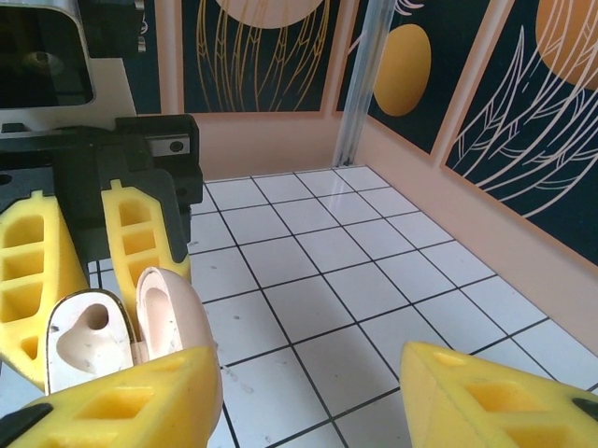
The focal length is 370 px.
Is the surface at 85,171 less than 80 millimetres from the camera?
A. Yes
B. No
B.
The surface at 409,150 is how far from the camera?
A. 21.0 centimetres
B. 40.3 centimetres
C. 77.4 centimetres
C.
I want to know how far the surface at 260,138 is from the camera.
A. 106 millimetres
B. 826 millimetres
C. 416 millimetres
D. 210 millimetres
B.
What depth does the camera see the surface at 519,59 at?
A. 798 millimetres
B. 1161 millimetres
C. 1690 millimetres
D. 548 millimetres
D.
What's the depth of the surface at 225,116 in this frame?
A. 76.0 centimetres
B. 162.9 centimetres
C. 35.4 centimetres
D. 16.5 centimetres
A.
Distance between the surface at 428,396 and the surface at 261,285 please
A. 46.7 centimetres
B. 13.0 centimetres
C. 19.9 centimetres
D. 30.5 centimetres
A.
